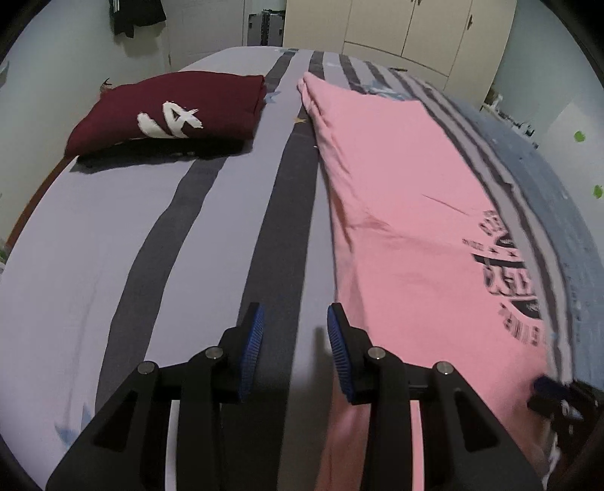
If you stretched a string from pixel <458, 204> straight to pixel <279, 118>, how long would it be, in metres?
0.264 metres
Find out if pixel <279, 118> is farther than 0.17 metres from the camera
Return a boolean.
True
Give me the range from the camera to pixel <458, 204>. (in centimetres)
23.0 centimetres
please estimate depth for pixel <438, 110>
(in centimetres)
47.9 centimetres
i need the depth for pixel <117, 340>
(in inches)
4.6 inches
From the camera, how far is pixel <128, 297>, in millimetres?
135 millimetres
